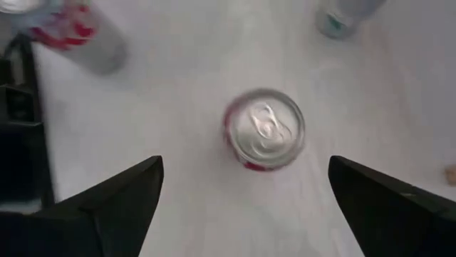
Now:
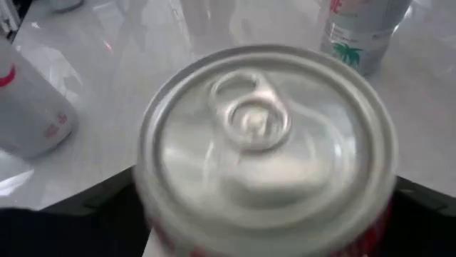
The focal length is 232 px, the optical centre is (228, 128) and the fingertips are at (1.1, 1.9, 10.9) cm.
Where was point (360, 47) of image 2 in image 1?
[343, 23]
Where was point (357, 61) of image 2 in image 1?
[338, 30]
